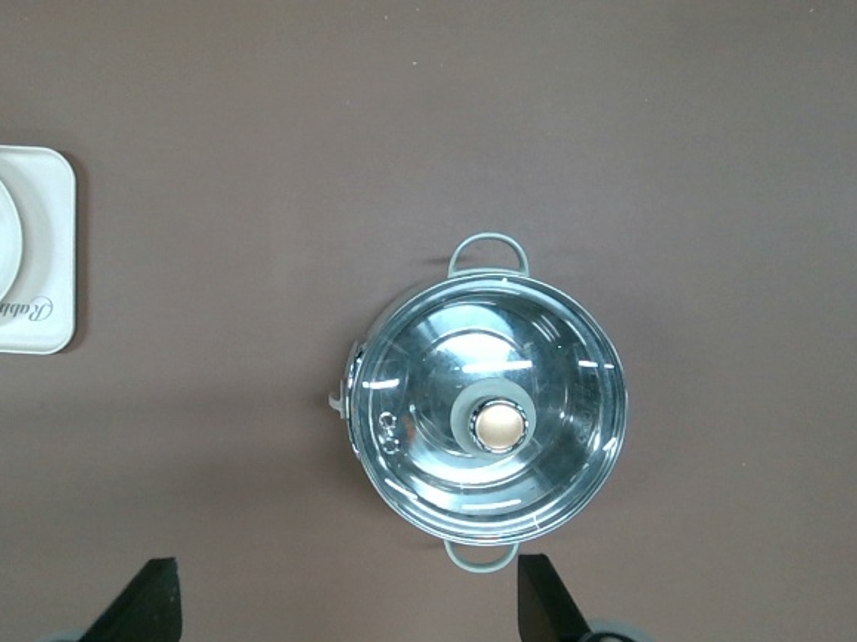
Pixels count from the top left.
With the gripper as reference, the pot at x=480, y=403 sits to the right.
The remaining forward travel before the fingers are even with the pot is 12 inches.
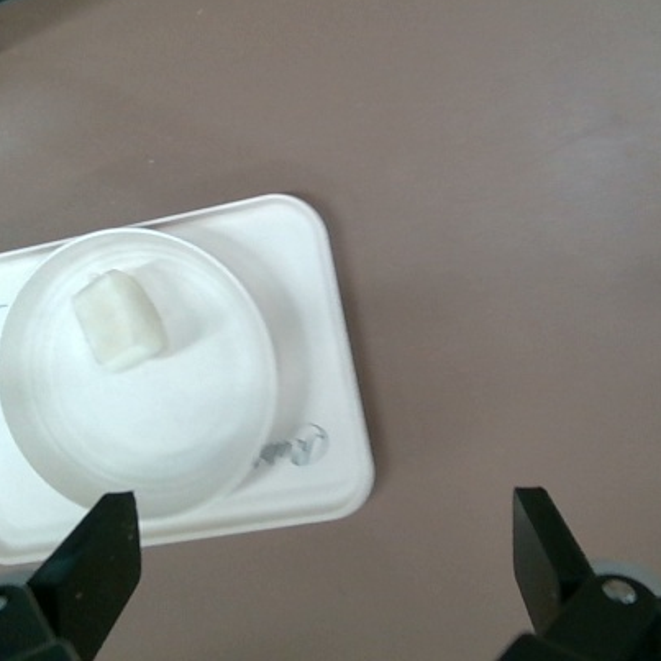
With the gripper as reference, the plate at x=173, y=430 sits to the left.
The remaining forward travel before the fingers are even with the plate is 11 inches.
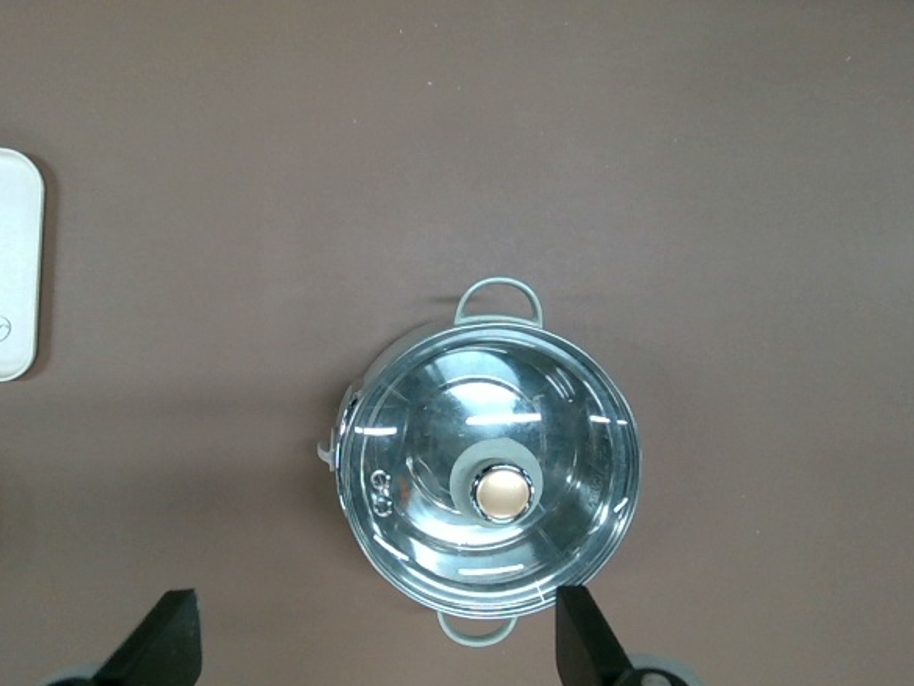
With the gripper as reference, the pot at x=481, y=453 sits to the right.
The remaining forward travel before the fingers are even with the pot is 11 inches.
